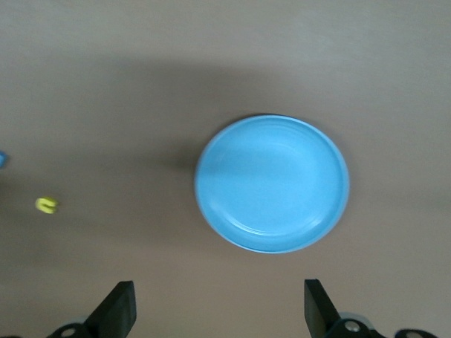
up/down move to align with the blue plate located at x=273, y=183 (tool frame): up by 2.7 centimeters
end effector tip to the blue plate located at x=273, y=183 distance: 24.3 centimeters
